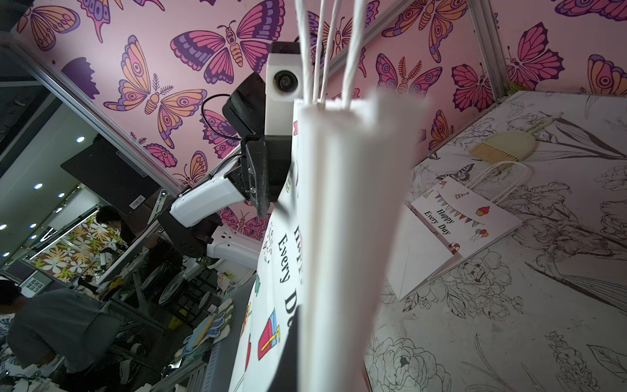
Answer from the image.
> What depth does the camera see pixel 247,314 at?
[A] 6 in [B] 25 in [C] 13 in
[A]
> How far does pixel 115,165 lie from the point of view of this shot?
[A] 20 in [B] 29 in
[B]
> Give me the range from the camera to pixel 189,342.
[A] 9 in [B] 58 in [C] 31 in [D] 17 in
[C]
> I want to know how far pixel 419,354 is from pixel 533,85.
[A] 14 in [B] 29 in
[B]
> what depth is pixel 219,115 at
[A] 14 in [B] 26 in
[B]
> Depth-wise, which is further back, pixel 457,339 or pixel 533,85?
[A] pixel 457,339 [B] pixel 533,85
[B]
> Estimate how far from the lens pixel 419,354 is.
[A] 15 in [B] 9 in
[A]
